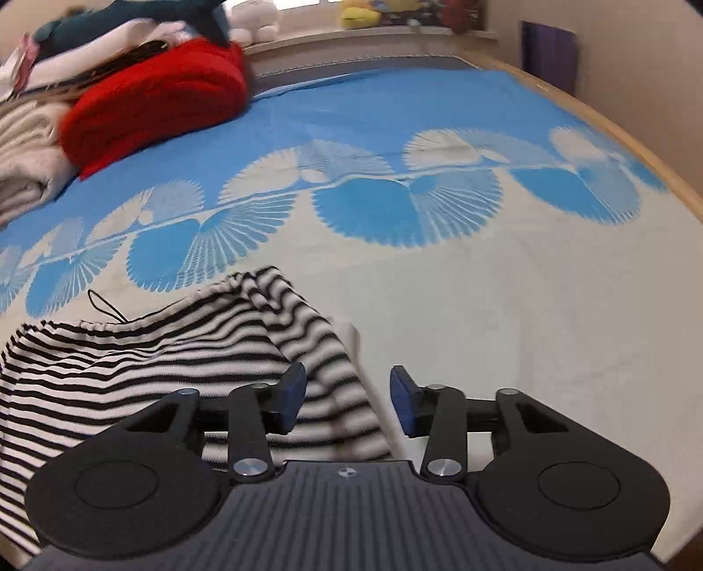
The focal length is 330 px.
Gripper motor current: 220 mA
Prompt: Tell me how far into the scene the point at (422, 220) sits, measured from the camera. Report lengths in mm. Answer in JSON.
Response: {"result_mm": 374}

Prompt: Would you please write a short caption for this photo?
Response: Gripper above a garment on a bed

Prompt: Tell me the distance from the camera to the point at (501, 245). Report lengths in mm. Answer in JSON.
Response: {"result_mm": 334}

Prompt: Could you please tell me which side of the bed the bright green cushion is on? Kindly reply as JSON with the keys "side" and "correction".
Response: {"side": "left", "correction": "The cushion-like item at the back left of the bed is red, not green."}

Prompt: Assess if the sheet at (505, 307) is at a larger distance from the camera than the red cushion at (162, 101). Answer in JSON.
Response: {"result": false}

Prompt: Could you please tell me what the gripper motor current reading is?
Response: The gripper motor current reading is 220 mA.

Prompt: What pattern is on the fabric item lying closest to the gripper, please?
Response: Dark and white stripes

